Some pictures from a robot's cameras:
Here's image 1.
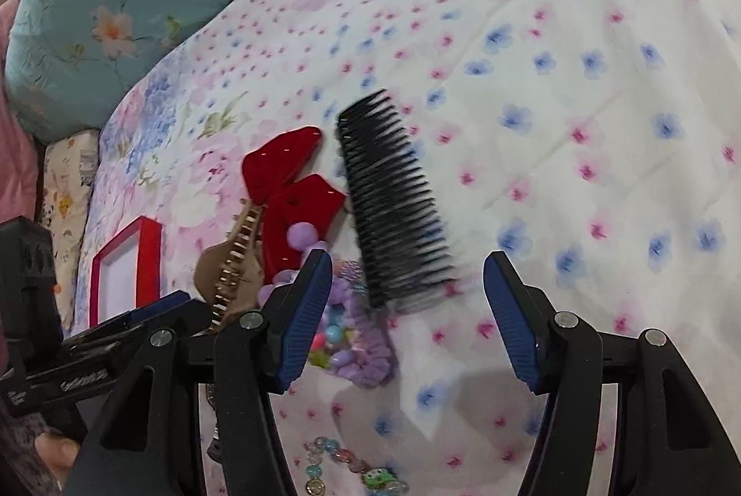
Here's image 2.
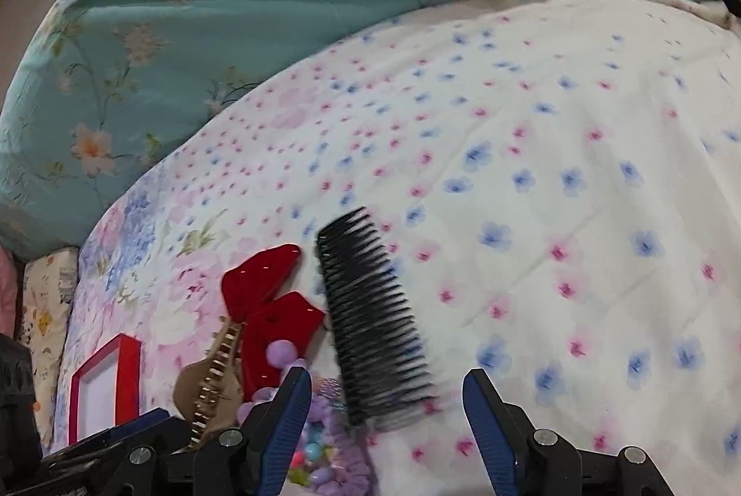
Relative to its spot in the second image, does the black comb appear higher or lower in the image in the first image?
Higher.
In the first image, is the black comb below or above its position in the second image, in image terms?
Above.
